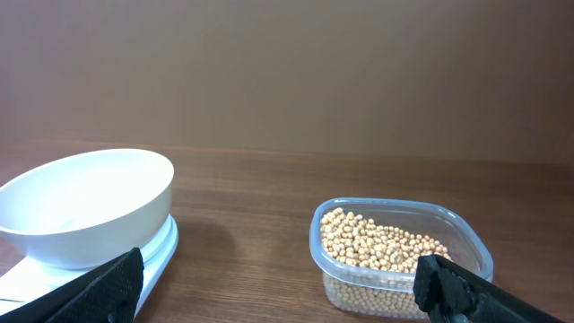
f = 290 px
Input: If the photo were flipped horizontally, which side would the white bowl at (x=84, y=205) be on, right or left?
Output: right
Input: Sorting detections by x descending, would the white bowl at (x=84, y=205) come before or after an object sitting exactly at the image centre?
Output: after
